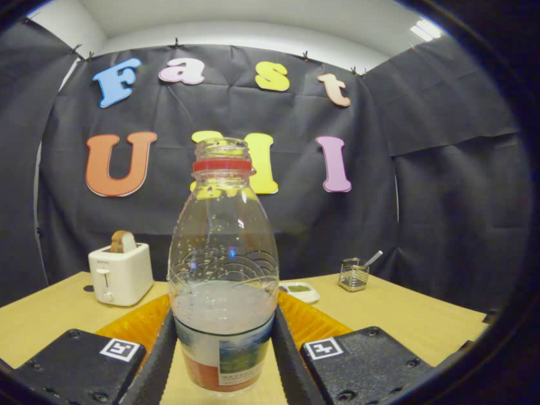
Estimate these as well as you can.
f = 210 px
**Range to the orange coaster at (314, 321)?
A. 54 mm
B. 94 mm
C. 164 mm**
B

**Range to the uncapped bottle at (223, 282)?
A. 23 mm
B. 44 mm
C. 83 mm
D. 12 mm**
C

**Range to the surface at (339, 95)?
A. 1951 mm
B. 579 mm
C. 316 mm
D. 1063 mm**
D

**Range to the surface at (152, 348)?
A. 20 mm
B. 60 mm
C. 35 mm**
B

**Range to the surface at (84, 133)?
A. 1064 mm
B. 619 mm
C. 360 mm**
B

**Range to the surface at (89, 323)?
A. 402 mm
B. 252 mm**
B

